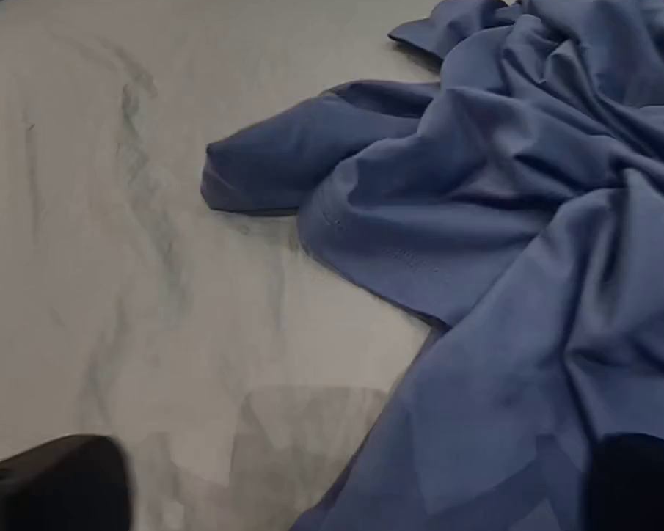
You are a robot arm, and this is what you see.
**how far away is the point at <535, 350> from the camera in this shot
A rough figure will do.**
13cm.

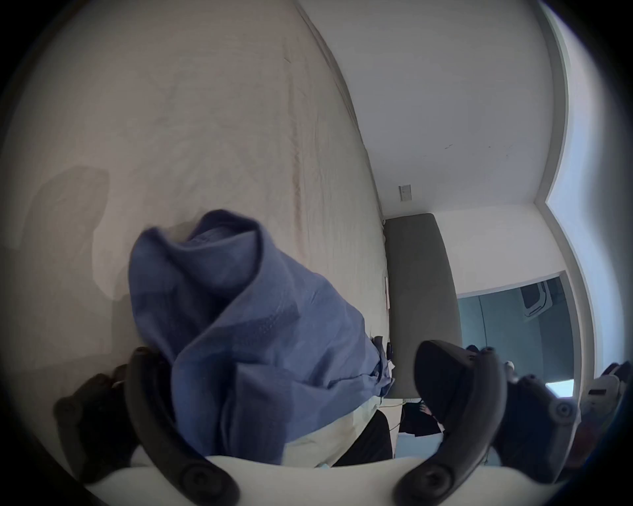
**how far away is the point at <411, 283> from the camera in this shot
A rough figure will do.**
124cm.

